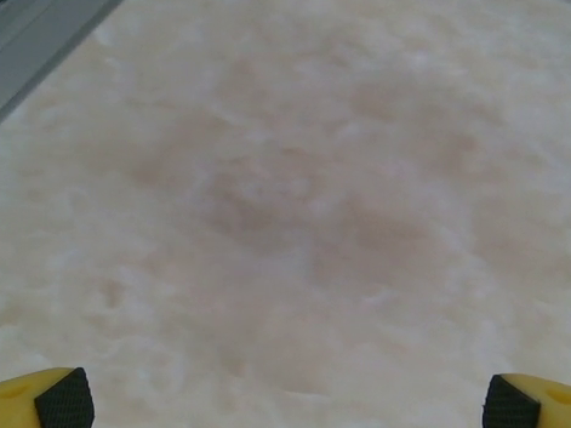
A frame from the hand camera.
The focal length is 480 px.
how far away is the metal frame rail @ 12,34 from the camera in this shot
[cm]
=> approximately 30.3 cm
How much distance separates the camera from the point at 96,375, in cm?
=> approximately 21.8 cm
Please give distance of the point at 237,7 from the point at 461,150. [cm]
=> approximately 17.9 cm
